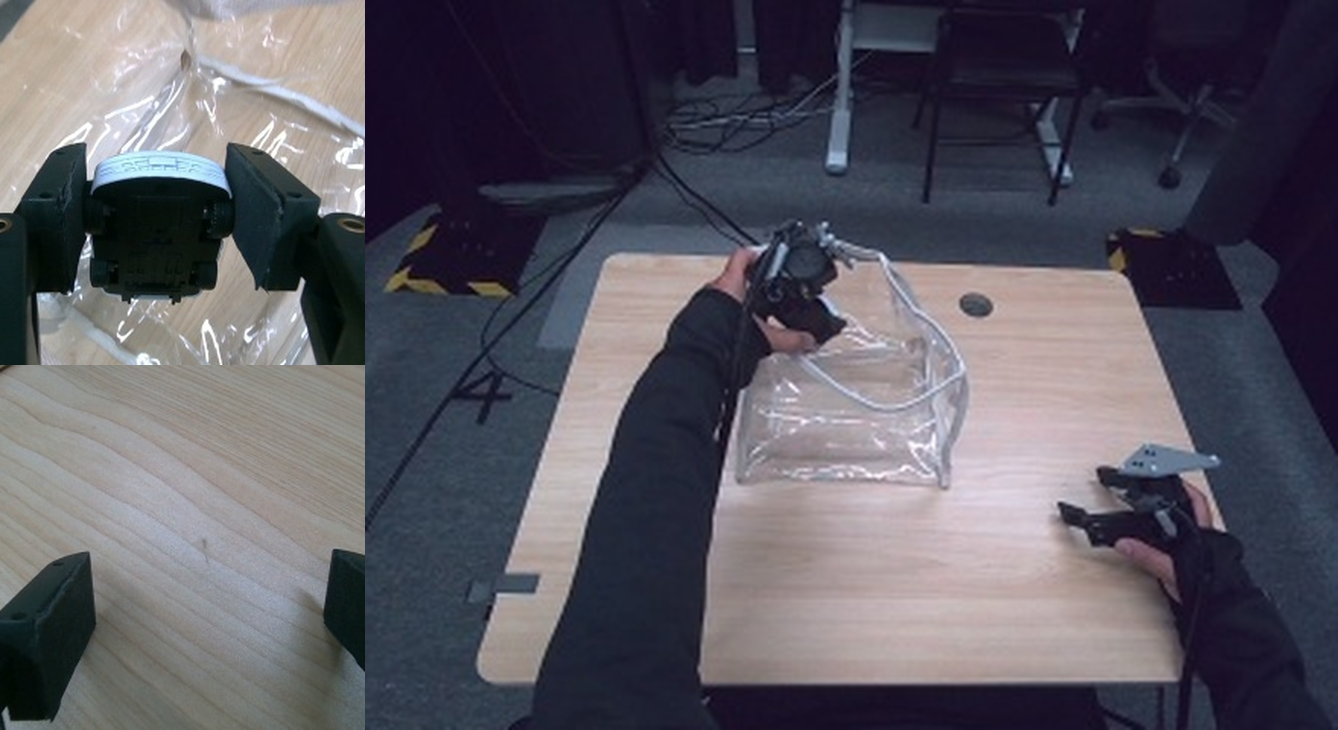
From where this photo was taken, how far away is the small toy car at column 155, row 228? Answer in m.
Approximately 0.105m.

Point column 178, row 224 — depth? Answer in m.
It's about 0.106m away.

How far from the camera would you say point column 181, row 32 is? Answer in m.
Looks like 0.314m.

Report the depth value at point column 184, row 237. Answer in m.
It's 0.108m away.

